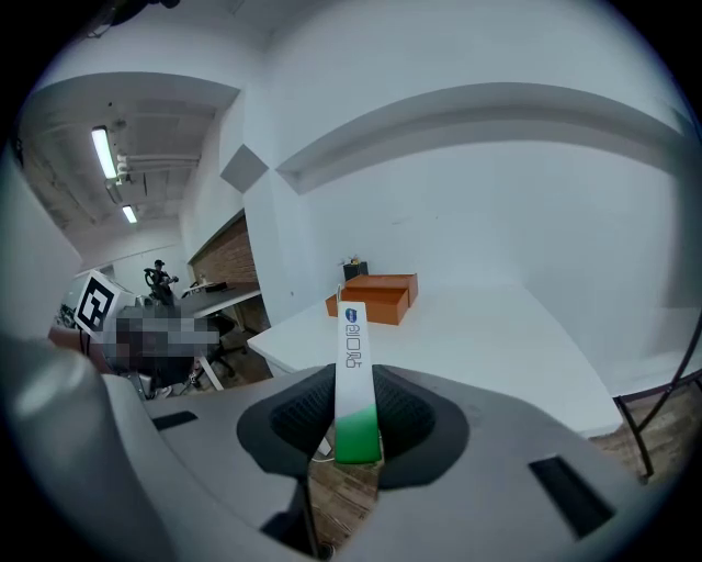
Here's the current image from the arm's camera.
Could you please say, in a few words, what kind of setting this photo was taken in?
An indoor workspace with tables
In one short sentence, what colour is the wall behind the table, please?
The wall is white.
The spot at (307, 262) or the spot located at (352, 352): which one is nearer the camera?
the spot located at (352, 352)
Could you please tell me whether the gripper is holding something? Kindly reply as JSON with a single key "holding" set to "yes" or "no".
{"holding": "yes"}
